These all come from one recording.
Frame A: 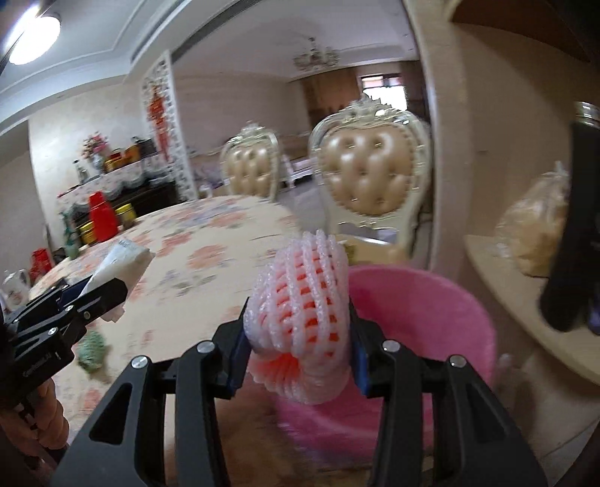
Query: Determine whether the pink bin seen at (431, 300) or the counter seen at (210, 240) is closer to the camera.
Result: pink bin
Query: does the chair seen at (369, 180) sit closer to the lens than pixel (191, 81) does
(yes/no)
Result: yes
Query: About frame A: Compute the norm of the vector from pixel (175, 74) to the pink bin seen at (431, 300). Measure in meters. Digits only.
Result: 4.15
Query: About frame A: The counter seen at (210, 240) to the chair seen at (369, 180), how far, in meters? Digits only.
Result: 0.66
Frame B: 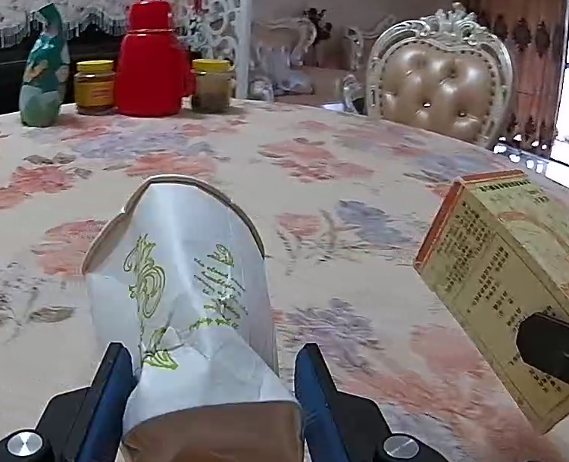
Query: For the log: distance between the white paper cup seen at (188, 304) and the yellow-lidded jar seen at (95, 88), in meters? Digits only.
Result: 0.90
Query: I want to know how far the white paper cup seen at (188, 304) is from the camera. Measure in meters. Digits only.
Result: 0.10
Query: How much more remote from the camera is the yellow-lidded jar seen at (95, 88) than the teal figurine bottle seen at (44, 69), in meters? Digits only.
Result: 0.12
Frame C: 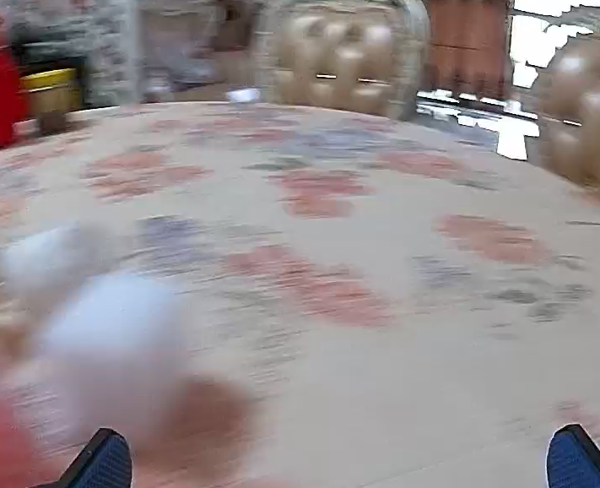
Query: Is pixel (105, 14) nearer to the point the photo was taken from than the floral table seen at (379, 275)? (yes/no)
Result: no
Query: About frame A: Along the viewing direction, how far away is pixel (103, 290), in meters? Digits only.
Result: 0.11
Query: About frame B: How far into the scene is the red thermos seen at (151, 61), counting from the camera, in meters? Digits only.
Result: 0.85
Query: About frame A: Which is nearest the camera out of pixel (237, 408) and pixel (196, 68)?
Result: pixel (237, 408)
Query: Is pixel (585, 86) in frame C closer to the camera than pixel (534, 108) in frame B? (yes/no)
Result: yes
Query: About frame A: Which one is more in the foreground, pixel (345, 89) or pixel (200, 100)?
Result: pixel (200, 100)
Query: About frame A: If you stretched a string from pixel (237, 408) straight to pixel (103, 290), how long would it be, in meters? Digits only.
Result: 0.16
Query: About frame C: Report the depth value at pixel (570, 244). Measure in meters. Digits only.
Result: 0.44
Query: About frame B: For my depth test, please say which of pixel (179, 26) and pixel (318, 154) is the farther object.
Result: pixel (179, 26)
